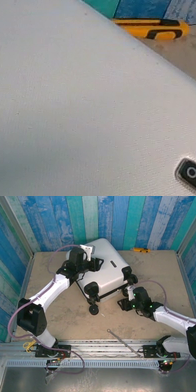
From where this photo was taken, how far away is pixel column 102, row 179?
163mm.
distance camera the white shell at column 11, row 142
Maybe 164mm.
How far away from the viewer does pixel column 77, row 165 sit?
The depth is 164mm.
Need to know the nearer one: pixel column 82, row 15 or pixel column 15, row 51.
That would be pixel column 15, row 51.
